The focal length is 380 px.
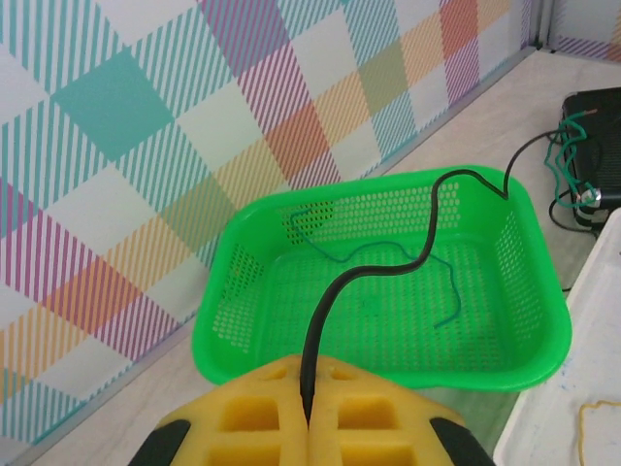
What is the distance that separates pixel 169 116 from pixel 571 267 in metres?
0.499

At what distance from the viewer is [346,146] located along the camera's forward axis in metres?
0.618

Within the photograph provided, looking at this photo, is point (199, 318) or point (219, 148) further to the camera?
point (219, 148)

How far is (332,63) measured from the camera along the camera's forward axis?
528mm

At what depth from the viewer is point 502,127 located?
0.616m

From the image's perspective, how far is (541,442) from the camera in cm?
34.8

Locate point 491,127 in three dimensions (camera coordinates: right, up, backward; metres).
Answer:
(0.308, 0.176, -0.625)

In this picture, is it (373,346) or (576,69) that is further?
(576,69)

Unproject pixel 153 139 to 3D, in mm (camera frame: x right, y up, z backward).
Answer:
(-175, 110, -440)

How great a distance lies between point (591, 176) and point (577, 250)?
8.9 centimetres

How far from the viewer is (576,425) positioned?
0.348 metres

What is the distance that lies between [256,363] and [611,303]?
1.336 feet

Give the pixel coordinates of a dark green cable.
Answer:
(386, 242)

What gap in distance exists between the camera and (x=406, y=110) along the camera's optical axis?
0.655 metres

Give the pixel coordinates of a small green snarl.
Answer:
(562, 160)

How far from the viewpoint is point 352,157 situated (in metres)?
0.639

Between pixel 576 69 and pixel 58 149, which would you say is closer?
pixel 58 149

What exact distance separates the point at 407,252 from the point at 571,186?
213 millimetres

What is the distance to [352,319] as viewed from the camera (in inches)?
19.10
